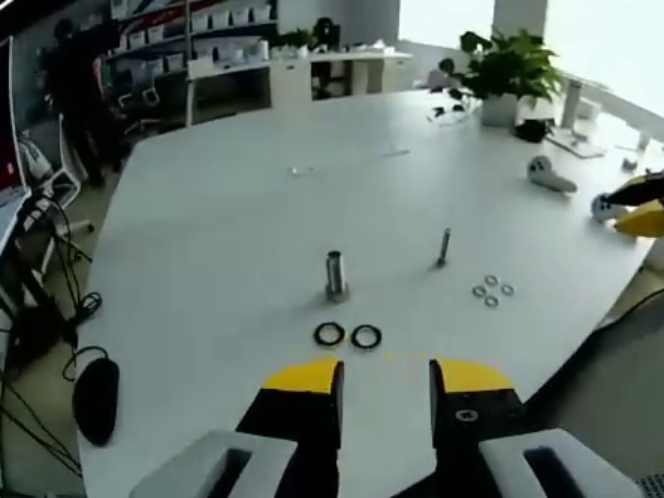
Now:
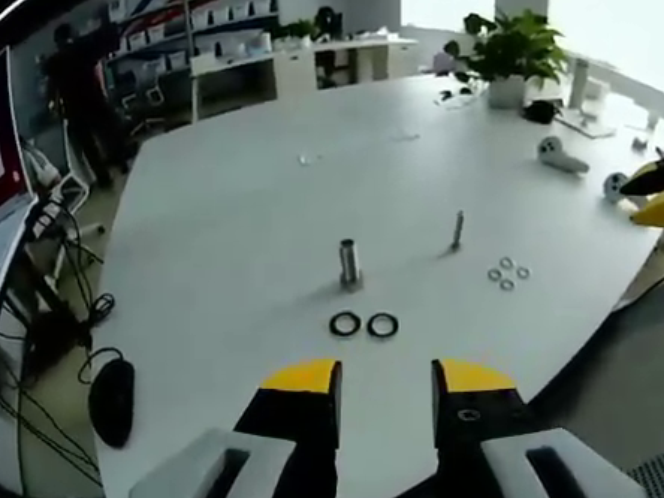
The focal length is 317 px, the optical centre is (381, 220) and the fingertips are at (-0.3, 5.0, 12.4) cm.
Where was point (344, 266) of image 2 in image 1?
[330, 278]
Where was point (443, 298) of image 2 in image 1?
[428, 312]
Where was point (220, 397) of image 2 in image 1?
[204, 401]
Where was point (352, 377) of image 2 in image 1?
[349, 381]
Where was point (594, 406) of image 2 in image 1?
[576, 422]
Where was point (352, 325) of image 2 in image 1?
[336, 336]
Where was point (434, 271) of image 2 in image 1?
[420, 286]
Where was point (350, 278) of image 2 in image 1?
[336, 290]
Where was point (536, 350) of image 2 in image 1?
[521, 363]
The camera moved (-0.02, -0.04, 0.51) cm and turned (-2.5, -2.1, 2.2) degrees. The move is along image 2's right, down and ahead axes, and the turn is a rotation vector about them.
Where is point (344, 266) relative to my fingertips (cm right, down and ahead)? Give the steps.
Match in image 1: (330, 278)
Lens distortion: small
Without the rotation = (330, 278) rotated by (2.5, 2.1, -2.2) degrees = (344, 265)
Shift in y = 265 - 266 = -1 px, too small to triangulate
Estimated depth: about 34.5 cm
Right of the camera = (x - centre x) * depth / focal length = (344 - 381) * 34.5 / 317 = -4.0 cm
Down from the camera = (y - centre y) * depth / focal length = (266 - 220) * 34.5 / 317 = 5.0 cm
Offset = (right, down, depth) - fingertips = (-4.0, 5.0, 34.5) - (-0.3, 5.0, 12.4) = (-3.7, 0.0, 22.1) cm
Between the fingers? no
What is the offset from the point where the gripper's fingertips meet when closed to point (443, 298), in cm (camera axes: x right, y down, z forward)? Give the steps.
Match in image 1: (428, 312)
Lens distortion: small
Without the rotation = (428, 312) rotated by (2.5, 2.1, -2.2) degrees = (443, 296)
Shift in y = 296 - 298 = -2 px, too small to triangulate
Estimated depth: about 35.1 cm
Right of the camera: about 7.1 cm
Down from the camera: about 8.9 cm
Offset = (right, down, depth) - fingertips = (7.1, 8.9, 35.1) - (-0.3, 5.0, 12.4) = (7.4, 3.9, 22.7) cm
Between the fingers? no
